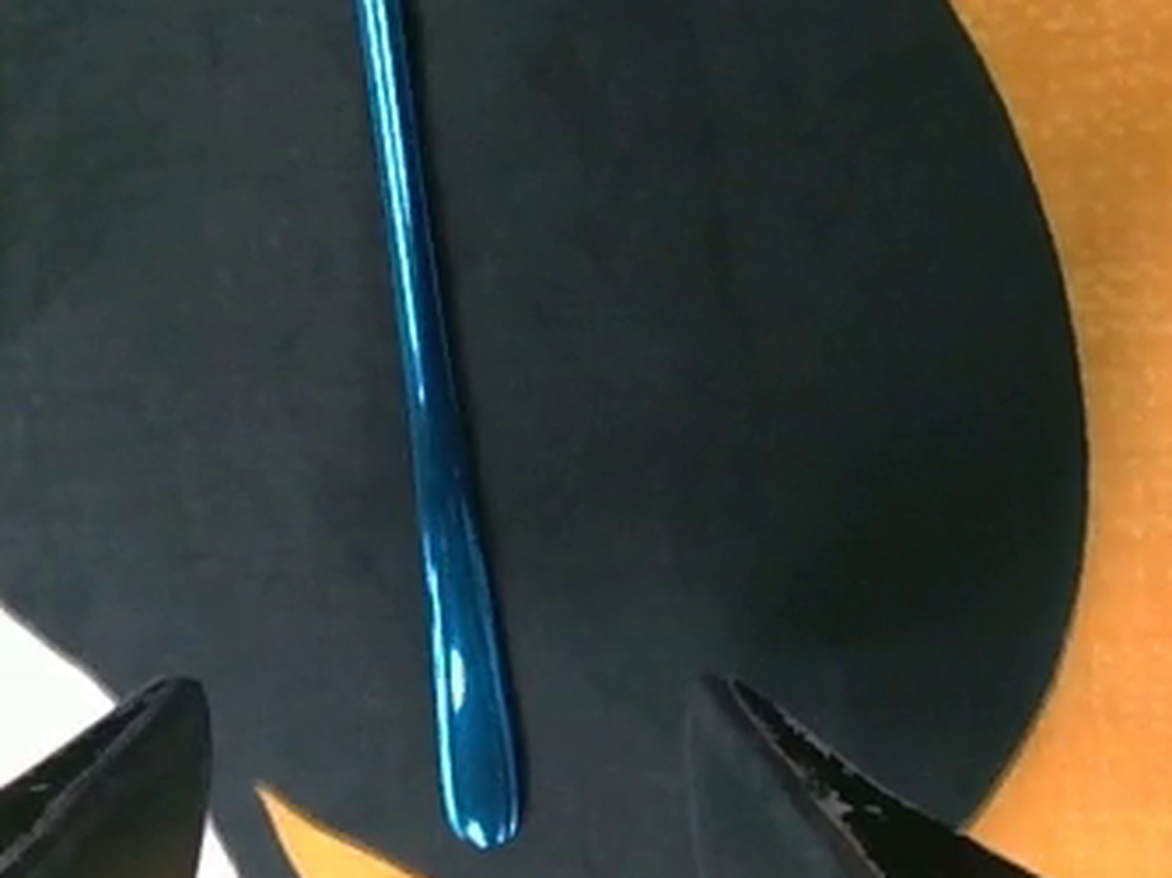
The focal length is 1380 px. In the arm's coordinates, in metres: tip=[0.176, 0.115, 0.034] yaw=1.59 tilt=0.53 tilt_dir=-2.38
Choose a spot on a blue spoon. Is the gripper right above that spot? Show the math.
Blue spoon: at (474, 732)
Spot straight below the gripper: (501, 613)
Gap right in the image ≈ -0.002 m
Gap up in the image ≈ -0.018 m
Image right, in the arm's axes = (cos(yaw), sin(yaw)) = (cos(1.59), sin(1.59)) = (-0.019, 1.000)
Image up, in the arm's axes = (-sin(yaw), cos(yaw)) = (-1.000, -0.019)
Move = gap right * image right + gap up * image up = -0.002 * (-0.019, 1.000) + (-0.018) * (-1.000, -0.019) = (0.018, -0.002) m
Goal = tip + move = (0.176, 0.115) + (0.018, -0.002) = (0.194, 0.113) m
Distance to move = sqrt(0.018^2 + (-0.002)^2) = 0.018 m
Lined up (within 0.02 m)? 0.018 < 0.02, so yes
